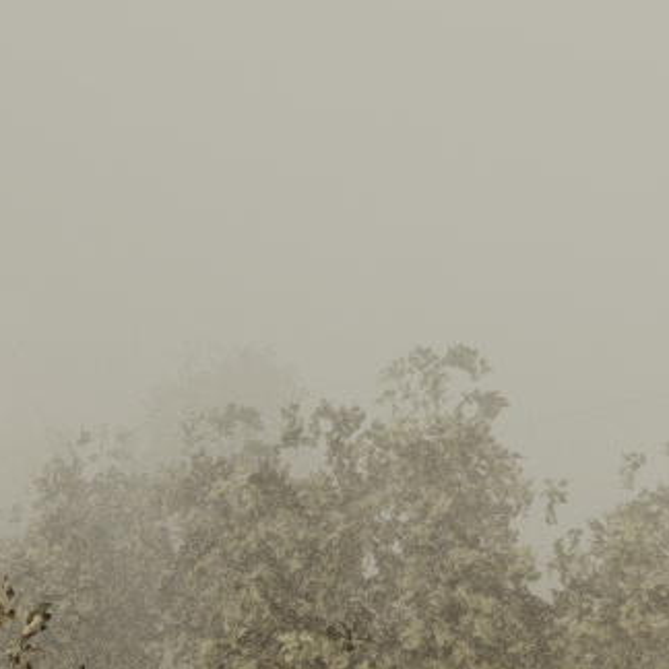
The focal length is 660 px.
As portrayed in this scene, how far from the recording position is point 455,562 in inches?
394

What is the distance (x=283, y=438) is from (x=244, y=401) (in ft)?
77.7

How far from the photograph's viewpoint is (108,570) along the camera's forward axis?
15.4 meters

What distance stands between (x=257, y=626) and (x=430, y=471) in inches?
141

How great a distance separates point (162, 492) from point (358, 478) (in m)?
6.24

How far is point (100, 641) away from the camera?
15.4m

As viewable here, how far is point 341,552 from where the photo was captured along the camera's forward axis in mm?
10604

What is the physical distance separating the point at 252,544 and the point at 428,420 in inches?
145

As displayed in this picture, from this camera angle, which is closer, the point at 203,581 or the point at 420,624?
the point at 420,624

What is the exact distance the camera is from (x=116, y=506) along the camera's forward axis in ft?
56.1

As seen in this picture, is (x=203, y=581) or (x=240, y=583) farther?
(x=203, y=581)

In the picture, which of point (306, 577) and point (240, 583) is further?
point (240, 583)

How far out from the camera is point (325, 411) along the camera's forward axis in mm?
11981

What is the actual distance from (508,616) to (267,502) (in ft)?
13.8

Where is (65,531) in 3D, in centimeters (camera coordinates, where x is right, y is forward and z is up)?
(-626, 1492, -473)

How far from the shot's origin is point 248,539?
957cm

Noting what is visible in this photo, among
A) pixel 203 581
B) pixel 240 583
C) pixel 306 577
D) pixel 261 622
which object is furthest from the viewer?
pixel 203 581

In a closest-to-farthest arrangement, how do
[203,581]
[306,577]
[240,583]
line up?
1. [306,577]
2. [240,583]
3. [203,581]

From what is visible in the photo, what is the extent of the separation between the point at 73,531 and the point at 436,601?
9.51 meters

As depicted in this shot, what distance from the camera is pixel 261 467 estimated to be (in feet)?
36.4

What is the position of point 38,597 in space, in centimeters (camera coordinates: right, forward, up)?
(-594, 1278, -540)

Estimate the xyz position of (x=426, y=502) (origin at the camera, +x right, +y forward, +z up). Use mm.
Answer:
(1512, 10804, -2912)

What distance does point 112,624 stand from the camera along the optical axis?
637 inches
